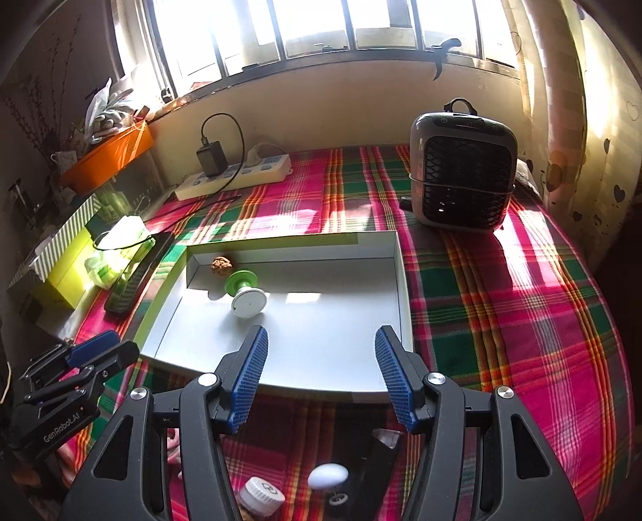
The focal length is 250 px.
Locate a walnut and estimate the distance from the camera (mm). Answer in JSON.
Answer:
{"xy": [222, 265], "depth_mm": 250}

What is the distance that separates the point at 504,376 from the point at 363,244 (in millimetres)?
178

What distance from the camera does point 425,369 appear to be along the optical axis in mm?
81

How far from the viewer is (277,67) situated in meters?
0.372

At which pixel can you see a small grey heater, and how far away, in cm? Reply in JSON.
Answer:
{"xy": [463, 168], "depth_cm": 19.7}

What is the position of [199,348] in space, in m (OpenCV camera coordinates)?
(-0.115, 0.076, 0.209)

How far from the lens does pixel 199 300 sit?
251 mm

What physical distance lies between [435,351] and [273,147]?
0.501 metres

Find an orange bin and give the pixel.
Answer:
(108, 158)

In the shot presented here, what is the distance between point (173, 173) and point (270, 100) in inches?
13.16

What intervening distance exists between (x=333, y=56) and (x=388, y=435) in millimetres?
561

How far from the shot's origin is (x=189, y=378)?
186 mm

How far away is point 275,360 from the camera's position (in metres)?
0.192

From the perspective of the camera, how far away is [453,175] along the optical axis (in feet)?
0.674

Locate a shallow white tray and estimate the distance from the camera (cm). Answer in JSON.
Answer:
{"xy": [403, 280], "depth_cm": 18.8}

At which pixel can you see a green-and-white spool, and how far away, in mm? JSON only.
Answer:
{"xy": [244, 292], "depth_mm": 205}

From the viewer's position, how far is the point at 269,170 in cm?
40.7

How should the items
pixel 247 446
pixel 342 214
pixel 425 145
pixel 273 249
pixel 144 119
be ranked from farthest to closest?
pixel 144 119 > pixel 342 214 > pixel 273 249 > pixel 425 145 > pixel 247 446

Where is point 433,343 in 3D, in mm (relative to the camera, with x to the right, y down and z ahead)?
(93, 60, 178)

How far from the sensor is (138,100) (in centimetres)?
35.3

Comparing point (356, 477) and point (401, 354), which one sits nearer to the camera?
point (401, 354)

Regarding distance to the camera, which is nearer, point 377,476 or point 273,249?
point 377,476

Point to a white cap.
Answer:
(263, 495)
